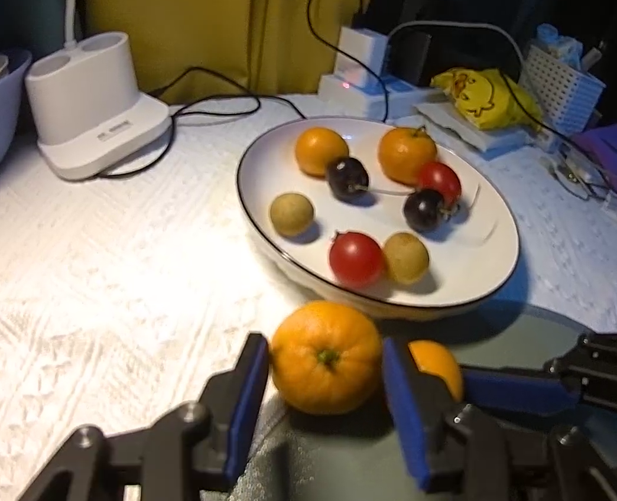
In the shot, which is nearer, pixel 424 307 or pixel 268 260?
pixel 424 307

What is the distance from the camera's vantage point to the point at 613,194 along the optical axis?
0.310 meters

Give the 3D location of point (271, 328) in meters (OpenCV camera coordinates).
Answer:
(-0.017, 0.036, 0.164)

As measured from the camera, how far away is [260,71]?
33.3cm

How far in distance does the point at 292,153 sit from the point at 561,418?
0.234 metres

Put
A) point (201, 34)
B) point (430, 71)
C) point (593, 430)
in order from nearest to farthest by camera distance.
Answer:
1. point (593, 430)
2. point (201, 34)
3. point (430, 71)

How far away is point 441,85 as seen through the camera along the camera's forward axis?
1.121ft

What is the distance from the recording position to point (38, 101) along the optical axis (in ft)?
0.632

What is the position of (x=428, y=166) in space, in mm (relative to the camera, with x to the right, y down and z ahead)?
(80, -57, 228)

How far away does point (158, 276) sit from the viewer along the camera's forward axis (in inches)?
6.83

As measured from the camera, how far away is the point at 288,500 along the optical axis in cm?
11.0

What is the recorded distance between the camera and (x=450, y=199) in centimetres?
22.0

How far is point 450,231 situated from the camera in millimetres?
226

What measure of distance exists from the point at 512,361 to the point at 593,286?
13.3 centimetres

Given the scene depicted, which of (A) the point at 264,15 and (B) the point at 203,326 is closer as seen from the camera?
(B) the point at 203,326

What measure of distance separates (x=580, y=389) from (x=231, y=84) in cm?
37.0

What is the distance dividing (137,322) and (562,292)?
10.52 inches

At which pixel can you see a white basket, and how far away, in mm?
[565,80], 344 mm
